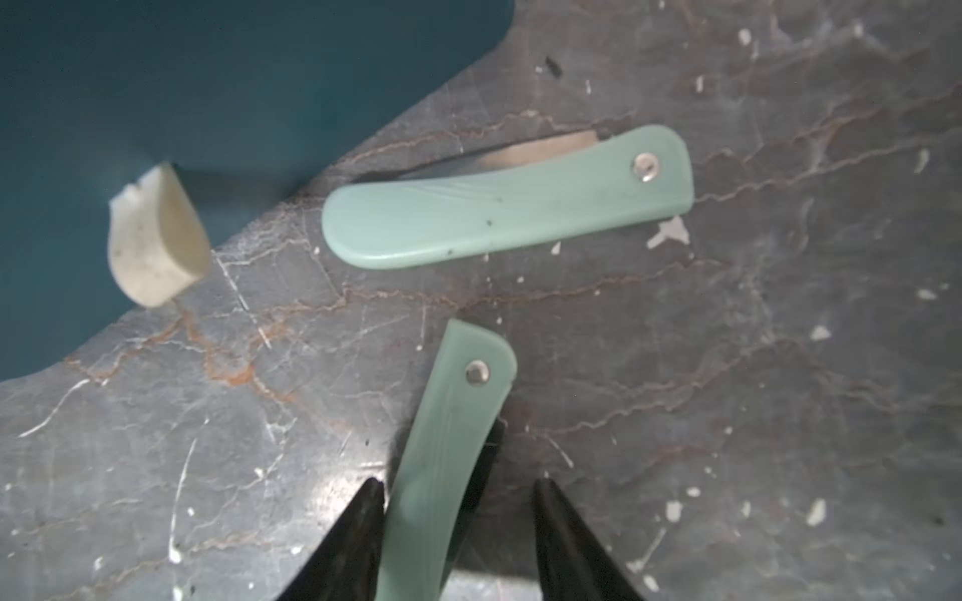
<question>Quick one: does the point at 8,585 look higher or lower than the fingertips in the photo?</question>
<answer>lower</answer>
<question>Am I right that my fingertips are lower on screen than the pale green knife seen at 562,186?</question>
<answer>yes</answer>
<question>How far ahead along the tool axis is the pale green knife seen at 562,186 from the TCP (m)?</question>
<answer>about 0.028 meters</answer>
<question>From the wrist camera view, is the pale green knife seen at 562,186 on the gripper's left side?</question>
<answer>no</answer>
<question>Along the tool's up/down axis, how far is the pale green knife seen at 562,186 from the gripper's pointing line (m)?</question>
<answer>0.074 meters up</answer>
